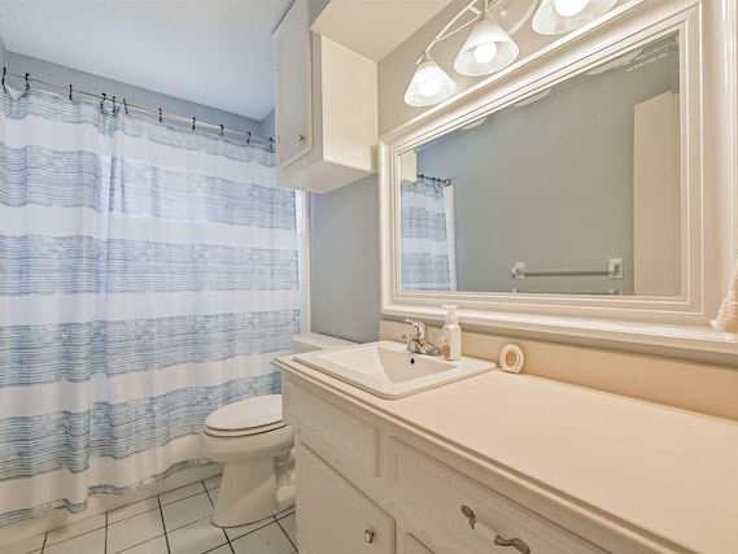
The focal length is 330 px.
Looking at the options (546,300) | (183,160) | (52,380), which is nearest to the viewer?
(546,300)

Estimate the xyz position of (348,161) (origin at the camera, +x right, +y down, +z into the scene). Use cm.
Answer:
(-9, -49, 138)

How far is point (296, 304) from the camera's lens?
6.91 ft

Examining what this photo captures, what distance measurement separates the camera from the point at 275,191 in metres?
2.04

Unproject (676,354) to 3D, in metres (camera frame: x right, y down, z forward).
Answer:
(0.66, 0.17, 0.75)

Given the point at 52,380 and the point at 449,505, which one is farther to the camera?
the point at 52,380

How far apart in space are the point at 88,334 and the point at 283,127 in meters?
1.33

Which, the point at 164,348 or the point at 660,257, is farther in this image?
the point at 164,348

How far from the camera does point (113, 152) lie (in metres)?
1.58

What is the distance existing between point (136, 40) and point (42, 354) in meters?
1.56

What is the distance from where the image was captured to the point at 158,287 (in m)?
1.68

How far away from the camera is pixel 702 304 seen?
0.72 meters

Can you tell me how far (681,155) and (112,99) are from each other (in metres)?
2.19

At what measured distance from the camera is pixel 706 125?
2.33ft

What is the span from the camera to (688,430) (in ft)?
2.03

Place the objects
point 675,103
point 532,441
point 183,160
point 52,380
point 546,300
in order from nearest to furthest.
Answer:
point 532,441 → point 675,103 → point 546,300 → point 52,380 → point 183,160

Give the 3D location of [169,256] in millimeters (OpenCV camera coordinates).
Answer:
(-1082, -112, 1714)

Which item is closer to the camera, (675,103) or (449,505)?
(449,505)

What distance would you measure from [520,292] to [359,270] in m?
0.79

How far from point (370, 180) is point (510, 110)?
0.66m

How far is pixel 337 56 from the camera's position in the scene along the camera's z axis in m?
1.36

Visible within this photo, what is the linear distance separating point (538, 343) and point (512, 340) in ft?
0.25

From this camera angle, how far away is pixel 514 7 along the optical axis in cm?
102
